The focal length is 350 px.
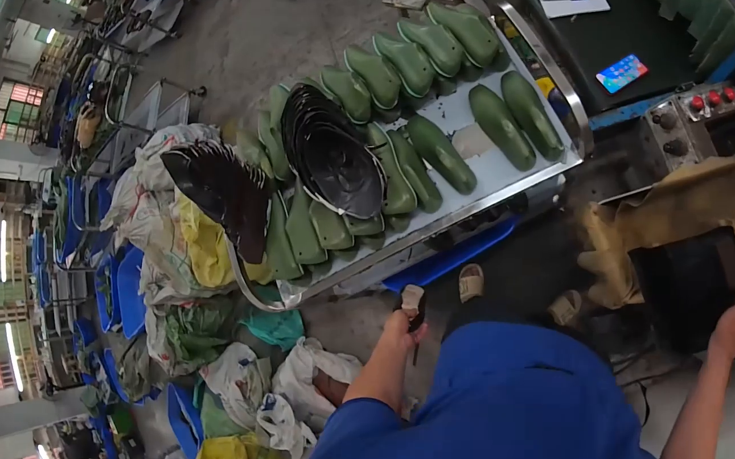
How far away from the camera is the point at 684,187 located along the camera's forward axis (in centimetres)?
53.0

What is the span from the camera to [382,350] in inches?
25.64

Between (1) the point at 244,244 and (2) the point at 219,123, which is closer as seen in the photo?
(1) the point at 244,244

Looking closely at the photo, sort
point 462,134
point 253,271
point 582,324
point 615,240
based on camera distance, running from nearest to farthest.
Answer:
1. point 615,240
2. point 462,134
3. point 582,324
4. point 253,271

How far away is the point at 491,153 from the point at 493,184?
0.082m

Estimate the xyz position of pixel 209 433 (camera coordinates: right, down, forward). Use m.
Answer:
(-1.120, 1.246, 1.832)

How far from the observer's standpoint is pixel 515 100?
719mm

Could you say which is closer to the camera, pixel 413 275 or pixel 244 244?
pixel 244 244

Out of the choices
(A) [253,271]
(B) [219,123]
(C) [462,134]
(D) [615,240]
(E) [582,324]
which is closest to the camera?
(D) [615,240]

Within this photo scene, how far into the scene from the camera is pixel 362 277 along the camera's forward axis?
1234 millimetres

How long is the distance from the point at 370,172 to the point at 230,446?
1595 millimetres

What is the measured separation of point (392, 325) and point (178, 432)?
2.711 metres

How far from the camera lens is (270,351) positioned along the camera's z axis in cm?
183.4

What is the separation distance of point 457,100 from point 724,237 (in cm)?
69.3

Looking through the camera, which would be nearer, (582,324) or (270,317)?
(582,324)

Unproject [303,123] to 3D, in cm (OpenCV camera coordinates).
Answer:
(-15.2, -23.6, 75.8)

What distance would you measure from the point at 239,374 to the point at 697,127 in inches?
87.16

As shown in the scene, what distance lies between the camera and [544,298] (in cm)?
138.2

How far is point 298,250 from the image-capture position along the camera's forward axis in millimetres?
869

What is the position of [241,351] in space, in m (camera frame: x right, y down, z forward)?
(-0.791, 0.695, 1.920)

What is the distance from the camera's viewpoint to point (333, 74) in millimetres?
882

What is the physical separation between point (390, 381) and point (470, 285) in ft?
3.192

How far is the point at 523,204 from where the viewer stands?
0.993 meters
